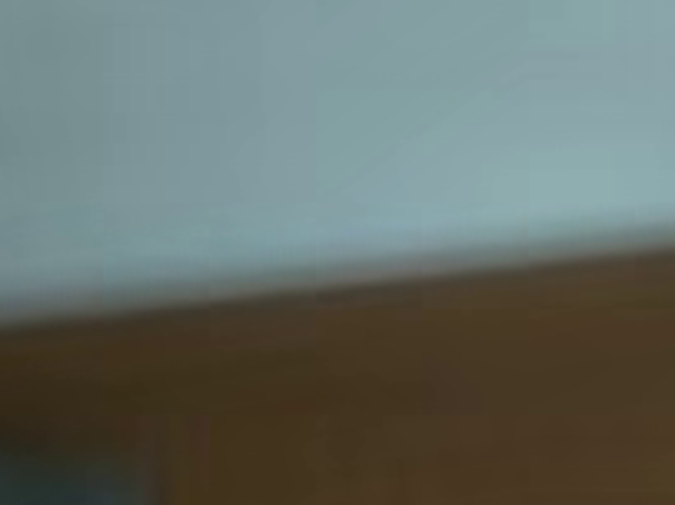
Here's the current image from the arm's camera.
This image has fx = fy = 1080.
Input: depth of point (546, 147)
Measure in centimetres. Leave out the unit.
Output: 51.5
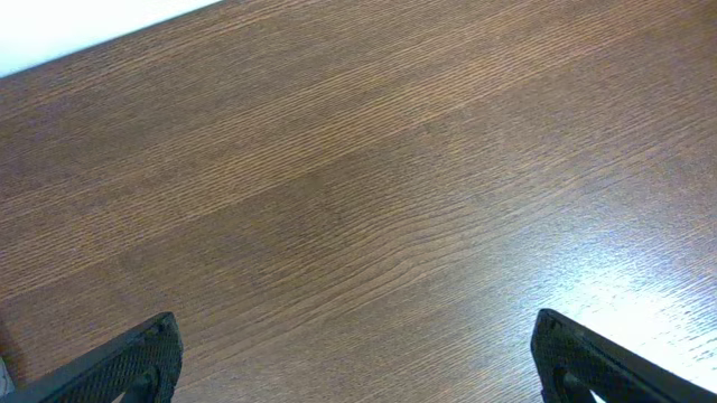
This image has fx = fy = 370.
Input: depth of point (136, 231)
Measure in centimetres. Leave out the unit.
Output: 25.6
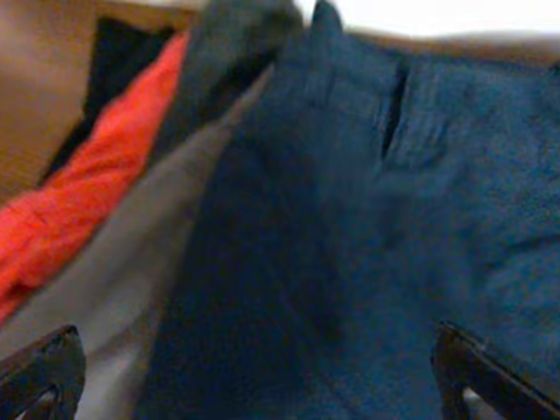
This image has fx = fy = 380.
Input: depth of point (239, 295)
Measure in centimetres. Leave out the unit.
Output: 14.8
